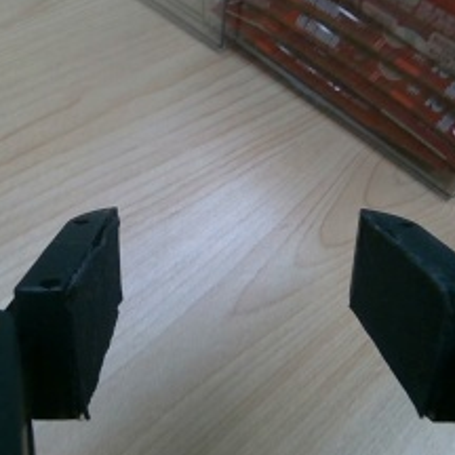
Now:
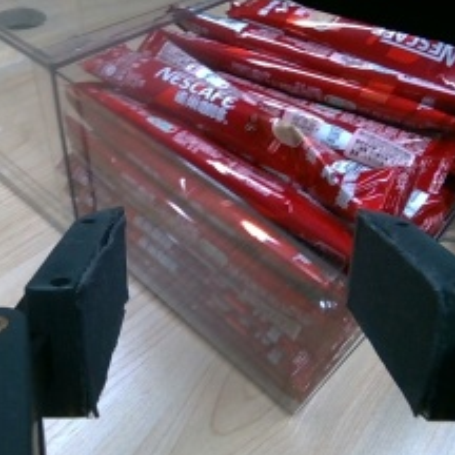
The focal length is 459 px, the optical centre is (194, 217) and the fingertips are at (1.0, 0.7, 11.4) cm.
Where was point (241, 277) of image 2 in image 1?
[432, 16]
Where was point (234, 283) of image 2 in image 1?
[417, 32]
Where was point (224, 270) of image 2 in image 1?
[410, 15]
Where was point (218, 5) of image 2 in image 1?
out of view
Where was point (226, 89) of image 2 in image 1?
out of view
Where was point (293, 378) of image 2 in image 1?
out of view
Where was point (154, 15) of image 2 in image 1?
out of view
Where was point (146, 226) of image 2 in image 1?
out of view
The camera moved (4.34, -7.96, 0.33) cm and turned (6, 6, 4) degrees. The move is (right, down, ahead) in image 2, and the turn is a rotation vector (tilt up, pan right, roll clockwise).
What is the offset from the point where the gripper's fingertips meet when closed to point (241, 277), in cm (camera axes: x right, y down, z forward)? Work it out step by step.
In image 1: (432, 16)
Lens distortion: small
Corrected for the turn = (432, 16) rotated by (-6, -6, -4) degrees = (355, 65)
Shift in y = 65 - 277 = -212 px
Pixels from centre = 65 - 217 = -152 px
Depth = (focal length × move down - pixels from centre × move ahead) / shift = (459 × (-7.96) - (-152) × 0.33) / (-212) = (-3653.64 - (-50.16)) / (-212) = -3603.48 / (-212) = 17.0 cm
Right of the camera = (x - centre x) × depth / focal length = (241 - 194) × 17.0 / 459 = 1.7 cm
Down from the camera = (y - centre y) × depth / focal length = (277 - 217) × 17.0 / 459 = 2.2 cm
From the fingertips = (right, down, depth) - fingertips = (1.7, 2.2, 17.0) - (1.0, 0.7, 11.4) = (0.7, 1.5, 5.6) cm
If I closed now, would that point be between the fingertips? no
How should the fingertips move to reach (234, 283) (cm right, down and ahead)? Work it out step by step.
In image 1: (417, 32)
Lens distortion: small
Corrected for the turn = (417, 32) rotated by (-6, -6, -4) degrees = (343, 80)
Shift in y = 80 - 283 = -203 px
Pixels from centre = 80 - 217 = -137 px
Depth = (focal length × move down - pixels from centre × move ahead) / shift = (459 × (-7.96) - (-137) × 0.33) / (-203) = (-3653.64 - (-45.21)) / (-203) = -3608.43 / (-203) = 17.8 cm
Right of the camera = (x - centre x) × depth / focal length = (234 - 194) × 17.8 / 459 = 1.6 cm
Down from the camera = (y - centre y) × depth / focal length = (283 - 217) × 17.8 / 459 = 2.6 cm
From the fingertips = (right, down, depth) - fingertips = (1.6, 2.6, 17.8) - (1.0, 0.7, 11.4) = (0.6, 1.9, 6.4) cm
If I closed now, would that point be between the fingertips? no
